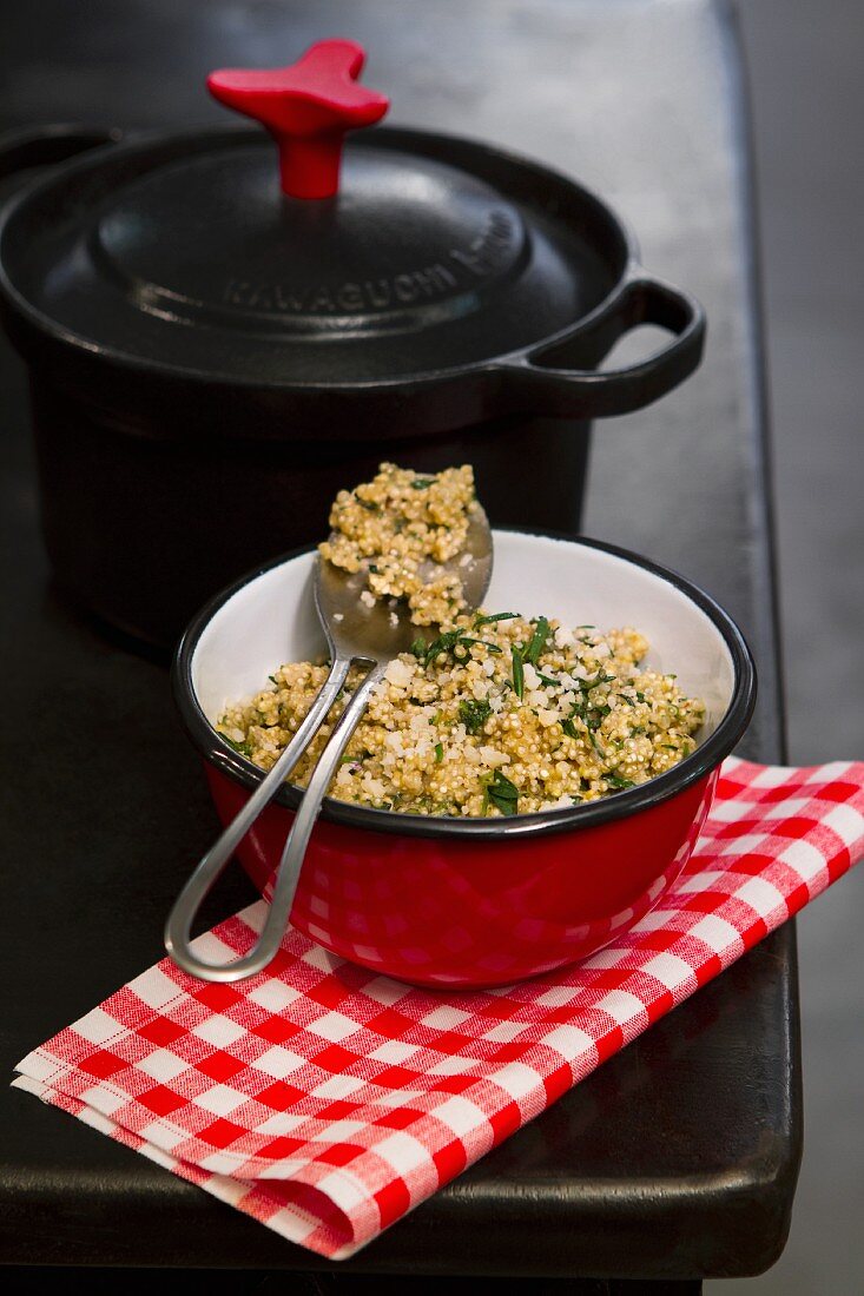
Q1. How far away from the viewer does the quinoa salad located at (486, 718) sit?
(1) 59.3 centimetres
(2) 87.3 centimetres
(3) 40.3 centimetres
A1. 1

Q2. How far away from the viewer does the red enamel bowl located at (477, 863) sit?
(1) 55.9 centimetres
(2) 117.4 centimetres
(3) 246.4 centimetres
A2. 1

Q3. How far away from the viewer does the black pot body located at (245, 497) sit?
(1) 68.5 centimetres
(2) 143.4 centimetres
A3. 1

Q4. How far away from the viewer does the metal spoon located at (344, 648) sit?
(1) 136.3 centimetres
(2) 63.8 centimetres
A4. 2

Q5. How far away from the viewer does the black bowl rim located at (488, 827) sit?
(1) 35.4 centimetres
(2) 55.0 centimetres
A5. 2

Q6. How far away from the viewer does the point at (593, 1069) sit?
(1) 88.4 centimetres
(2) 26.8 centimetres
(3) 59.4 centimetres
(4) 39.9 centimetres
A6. 3

